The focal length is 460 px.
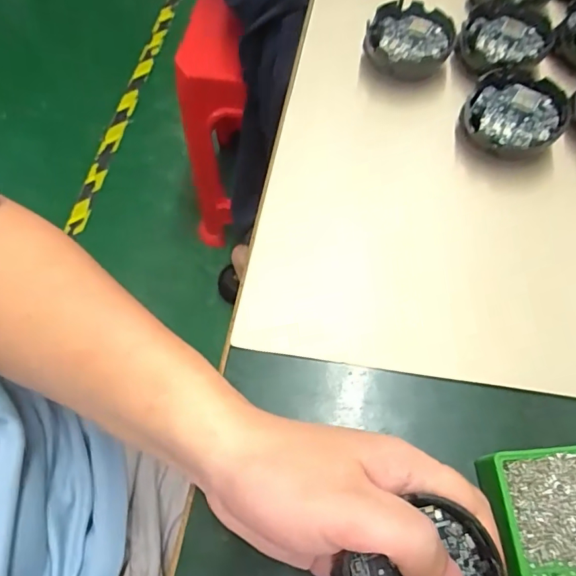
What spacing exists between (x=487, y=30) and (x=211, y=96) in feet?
1.838

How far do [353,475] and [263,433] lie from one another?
0.150 feet

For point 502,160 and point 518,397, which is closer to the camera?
point 518,397

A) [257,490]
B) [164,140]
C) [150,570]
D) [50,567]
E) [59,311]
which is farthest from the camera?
[164,140]

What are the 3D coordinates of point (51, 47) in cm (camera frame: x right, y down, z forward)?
(-79.0, -80.4, 160.5)

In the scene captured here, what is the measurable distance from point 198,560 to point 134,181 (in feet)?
4.075

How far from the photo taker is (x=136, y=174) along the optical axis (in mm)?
1342

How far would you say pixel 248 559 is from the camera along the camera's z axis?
0.800 feet

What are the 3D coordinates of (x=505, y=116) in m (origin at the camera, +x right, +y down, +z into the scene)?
(0.160, -0.126, 0.335)

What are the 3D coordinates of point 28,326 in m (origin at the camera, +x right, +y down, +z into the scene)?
(-0.144, 0.022, 0.260)

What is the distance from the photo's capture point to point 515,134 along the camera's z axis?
1.074 feet

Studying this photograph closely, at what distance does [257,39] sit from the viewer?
0.674 metres

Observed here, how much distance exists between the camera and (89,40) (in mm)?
1571

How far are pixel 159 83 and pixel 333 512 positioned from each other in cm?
161.5

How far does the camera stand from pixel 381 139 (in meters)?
0.408

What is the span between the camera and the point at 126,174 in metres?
1.353

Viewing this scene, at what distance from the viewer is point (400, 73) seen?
37.7 centimetres

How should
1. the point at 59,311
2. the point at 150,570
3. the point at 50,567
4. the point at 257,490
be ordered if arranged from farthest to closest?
the point at 150,570
the point at 50,567
the point at 59,311
the point at 257,490

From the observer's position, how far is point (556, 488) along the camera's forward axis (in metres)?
0.223

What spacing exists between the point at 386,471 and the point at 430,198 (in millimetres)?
253

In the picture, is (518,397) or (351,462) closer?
(351,462)

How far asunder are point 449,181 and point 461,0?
0.712 ft

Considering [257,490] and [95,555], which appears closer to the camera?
[257,490]
